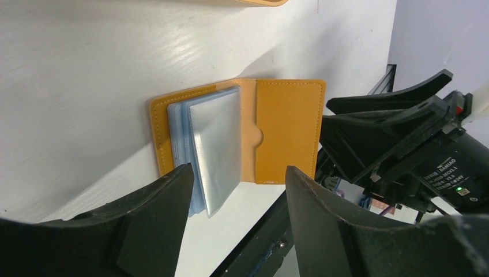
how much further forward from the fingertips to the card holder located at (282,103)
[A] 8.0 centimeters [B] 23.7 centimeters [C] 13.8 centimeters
[A] 8.0 centimeters
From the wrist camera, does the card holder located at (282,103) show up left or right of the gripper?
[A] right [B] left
[A] right
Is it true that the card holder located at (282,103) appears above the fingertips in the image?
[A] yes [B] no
[A] yes
